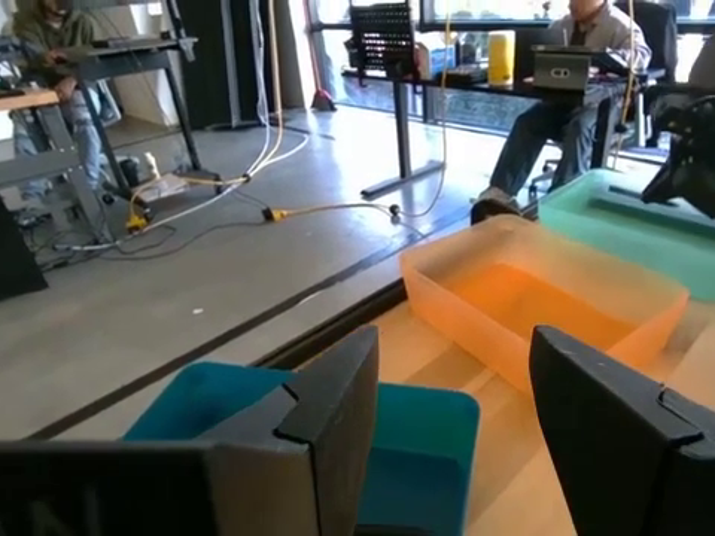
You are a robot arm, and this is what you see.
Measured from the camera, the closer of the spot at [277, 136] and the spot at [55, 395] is the spot at [55, 395].
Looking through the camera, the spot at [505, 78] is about 2.11 metres away.
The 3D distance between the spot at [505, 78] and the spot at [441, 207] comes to 1.00 metres.
